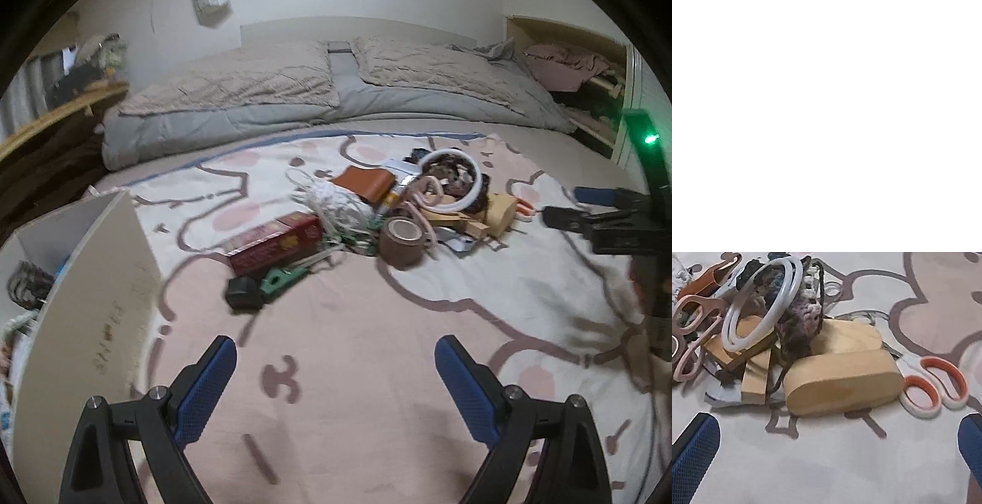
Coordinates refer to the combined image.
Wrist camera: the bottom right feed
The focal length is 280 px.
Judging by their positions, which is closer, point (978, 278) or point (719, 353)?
point (719, 353)

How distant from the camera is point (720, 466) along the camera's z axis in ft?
0.573

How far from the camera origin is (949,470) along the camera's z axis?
0.562 ft

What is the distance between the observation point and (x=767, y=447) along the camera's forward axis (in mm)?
187

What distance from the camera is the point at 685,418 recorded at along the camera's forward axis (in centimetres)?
19.5

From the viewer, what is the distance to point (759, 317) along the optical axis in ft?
0.747

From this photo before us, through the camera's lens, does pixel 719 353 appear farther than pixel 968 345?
No

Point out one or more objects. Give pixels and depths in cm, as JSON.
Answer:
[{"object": "scissors", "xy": [934, 386], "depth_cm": 21.1}, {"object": "wooden block", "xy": [845, 381], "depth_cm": 18.5}]

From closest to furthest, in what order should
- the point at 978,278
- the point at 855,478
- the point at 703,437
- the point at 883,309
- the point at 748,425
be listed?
the point at 703,437
the point at 855,478
the point at 748,425
the point at 883,309
the point at 978,278

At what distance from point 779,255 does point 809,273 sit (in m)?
0.051

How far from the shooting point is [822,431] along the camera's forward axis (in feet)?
0.644

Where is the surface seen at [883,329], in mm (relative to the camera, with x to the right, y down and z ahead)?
(54, -46, 263)

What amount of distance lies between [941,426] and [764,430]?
0.127 meters

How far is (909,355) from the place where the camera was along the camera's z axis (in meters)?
0.240

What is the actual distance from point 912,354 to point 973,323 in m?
0.091

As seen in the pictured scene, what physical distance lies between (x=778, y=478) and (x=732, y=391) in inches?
2.82

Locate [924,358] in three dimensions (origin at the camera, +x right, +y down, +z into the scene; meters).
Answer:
(0.083, -0.015, 0.232)

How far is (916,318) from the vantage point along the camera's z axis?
10.75 inches
